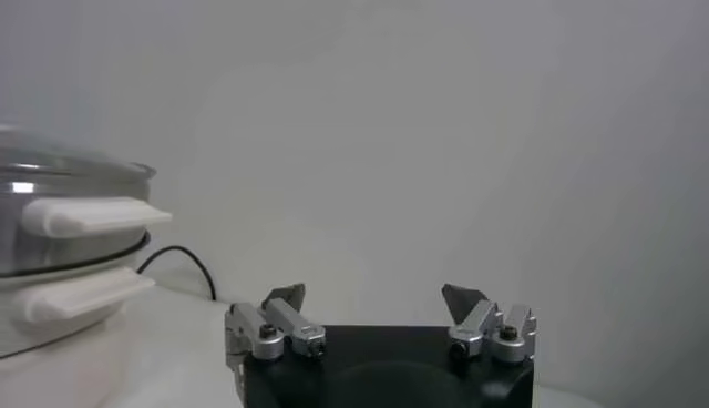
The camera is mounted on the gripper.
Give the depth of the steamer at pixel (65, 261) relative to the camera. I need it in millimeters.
255 millimeters

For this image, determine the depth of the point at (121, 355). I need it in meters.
0.341 meters

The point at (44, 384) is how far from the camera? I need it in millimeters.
262 millimeters

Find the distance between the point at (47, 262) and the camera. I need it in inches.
9.6 inches

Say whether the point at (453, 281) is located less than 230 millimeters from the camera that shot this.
Nope

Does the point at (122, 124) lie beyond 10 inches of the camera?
Yep

